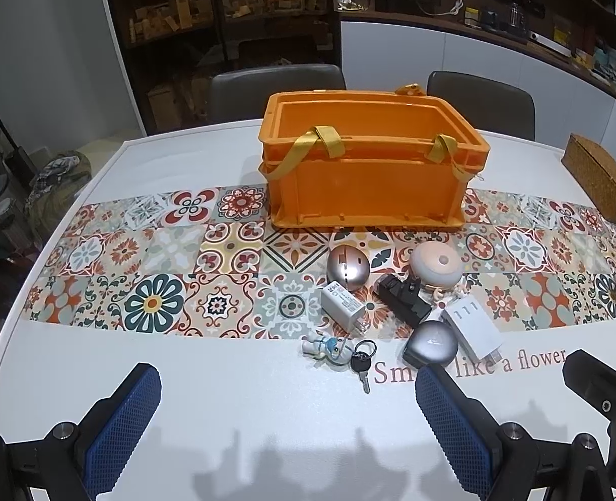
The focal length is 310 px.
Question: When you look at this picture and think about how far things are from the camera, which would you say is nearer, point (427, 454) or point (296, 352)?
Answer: Point (427, 454).

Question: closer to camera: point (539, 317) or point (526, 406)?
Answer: Point (526, 406).

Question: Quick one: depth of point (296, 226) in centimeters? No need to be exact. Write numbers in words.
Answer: Forty-three centimetres.

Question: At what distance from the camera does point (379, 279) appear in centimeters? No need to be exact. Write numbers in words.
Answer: Thirty-eight centimetres.

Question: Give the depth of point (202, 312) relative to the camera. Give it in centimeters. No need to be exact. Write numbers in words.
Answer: Thirty-five centimetres.

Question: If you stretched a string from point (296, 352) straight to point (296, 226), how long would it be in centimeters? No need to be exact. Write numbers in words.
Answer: Eighteen centimetres.

